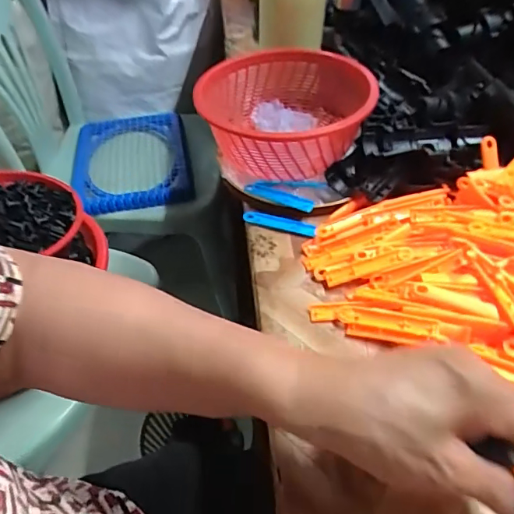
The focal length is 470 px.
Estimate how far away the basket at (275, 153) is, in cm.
49.5
